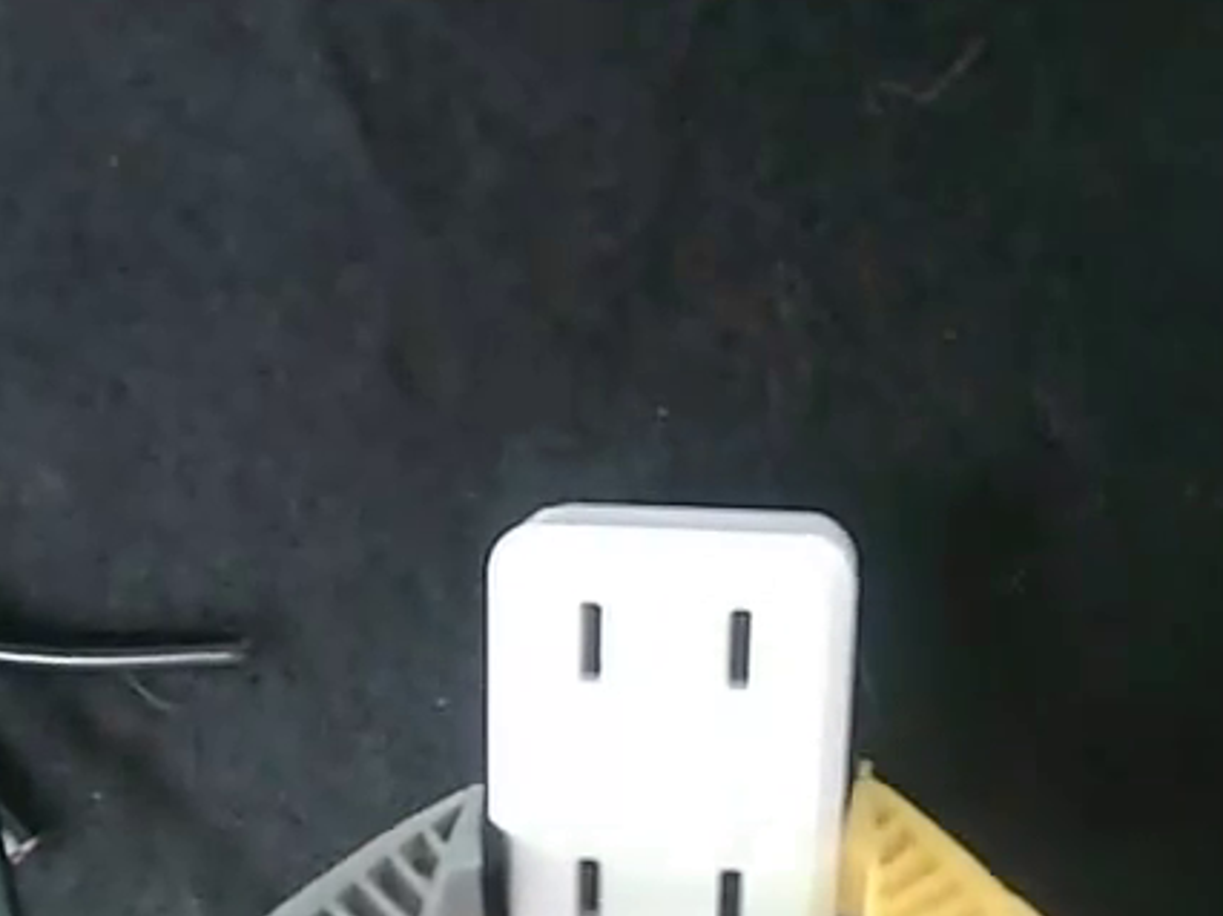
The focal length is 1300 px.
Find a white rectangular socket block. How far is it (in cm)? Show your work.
Position in the image: (670, 644)
Edge pixels: (492, 816), (839, 816)
Apparent span = 839 − 492 = 347 px
Actual span ≈ 3.0 cm
Distance from the camera = focal length × actual span / apparent span = 1300 × 3.0 / 347 = 11.2 cm
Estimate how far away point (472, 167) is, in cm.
13.3
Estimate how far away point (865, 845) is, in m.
0.12
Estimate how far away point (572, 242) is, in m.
0.13
